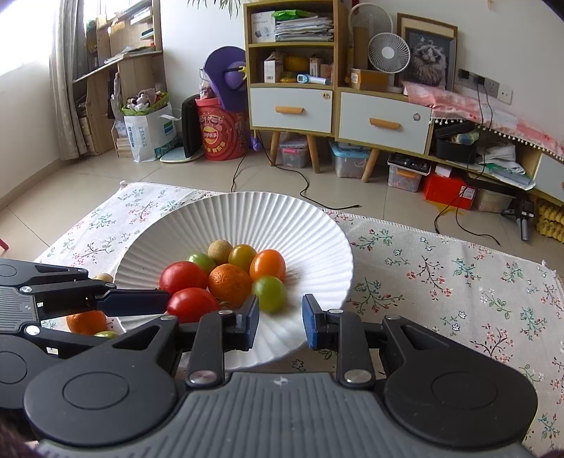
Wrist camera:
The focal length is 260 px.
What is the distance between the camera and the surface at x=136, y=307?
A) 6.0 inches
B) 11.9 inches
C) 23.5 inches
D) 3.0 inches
A) 6.0 inches
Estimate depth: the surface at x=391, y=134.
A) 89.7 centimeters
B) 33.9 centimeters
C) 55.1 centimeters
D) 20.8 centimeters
A) 89.7 centimeters
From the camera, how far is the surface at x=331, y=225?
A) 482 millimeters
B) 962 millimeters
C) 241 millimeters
C) 241 millimeters
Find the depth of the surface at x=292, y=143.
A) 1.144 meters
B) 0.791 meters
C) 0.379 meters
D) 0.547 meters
A) 1.144 meters
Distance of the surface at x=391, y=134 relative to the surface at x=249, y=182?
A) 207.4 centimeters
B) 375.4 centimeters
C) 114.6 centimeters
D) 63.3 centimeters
D) 63.3 centimeters
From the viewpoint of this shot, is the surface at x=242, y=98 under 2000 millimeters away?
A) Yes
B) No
A) Yes
